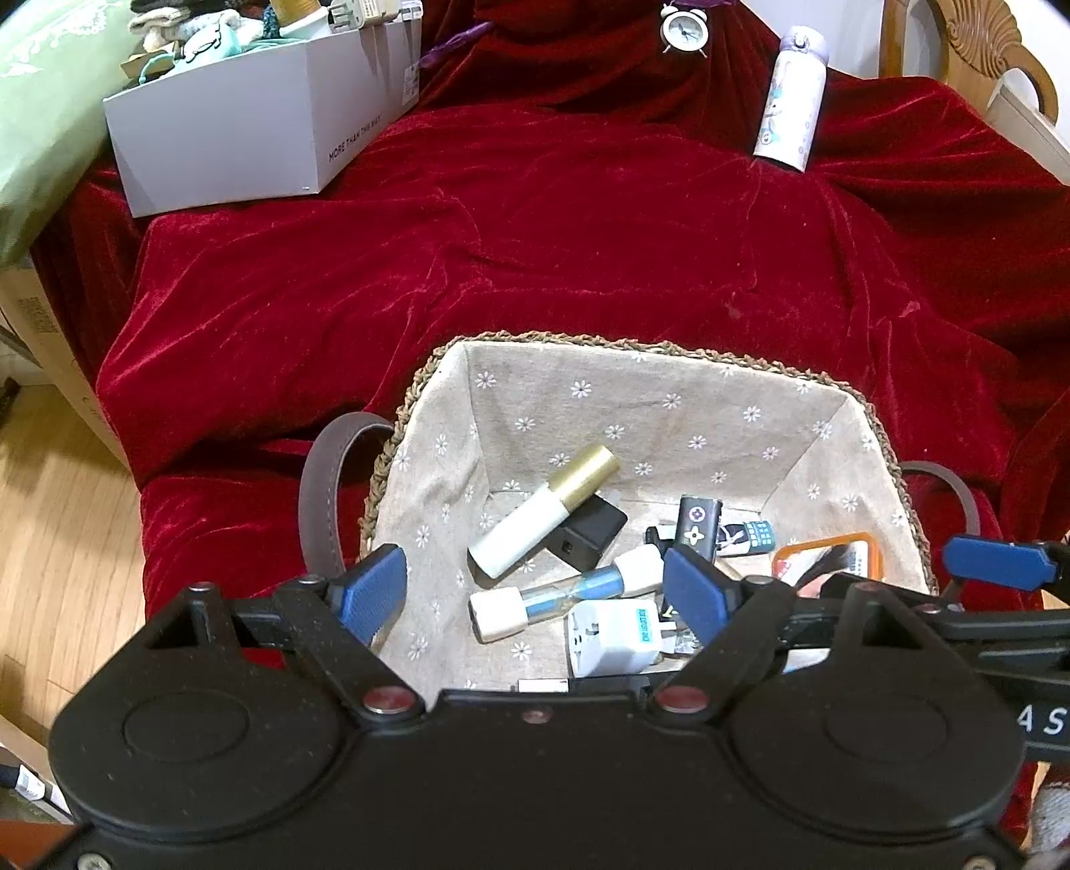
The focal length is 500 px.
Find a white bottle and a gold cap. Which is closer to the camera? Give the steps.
White bottle: pixel (789, 122), depth ≈ 41.9 cm
Gold cap: pixel (574, 484), depth ≈ 22.9 cm
Depths: 22.9 < 41.9
Closer to the camera: gold cap
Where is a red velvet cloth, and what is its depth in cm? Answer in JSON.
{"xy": [574, 179], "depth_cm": 36.3}
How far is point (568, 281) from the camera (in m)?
0.28
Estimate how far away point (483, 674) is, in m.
0.21
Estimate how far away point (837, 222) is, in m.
0.36
